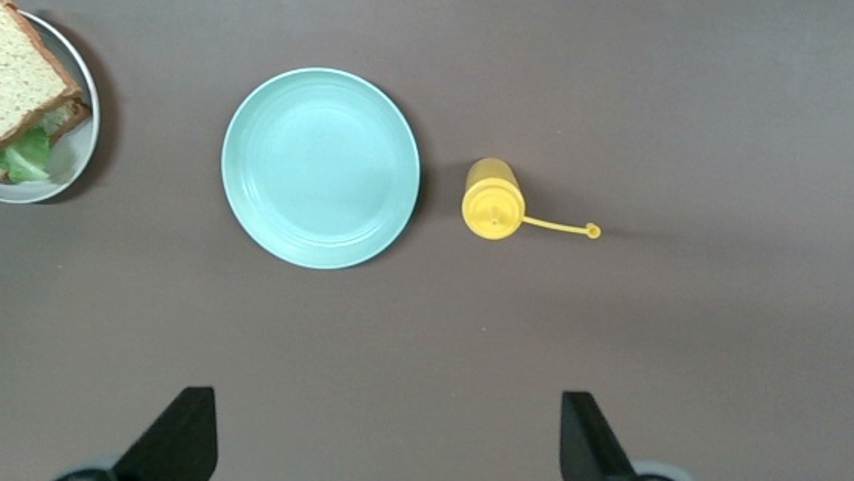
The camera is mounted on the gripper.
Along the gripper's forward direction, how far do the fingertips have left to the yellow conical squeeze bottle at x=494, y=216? The yellow conical squeeze bottle at x=494, y=216 is 28.3 centimetres ahead.
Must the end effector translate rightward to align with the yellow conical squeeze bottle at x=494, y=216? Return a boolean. True
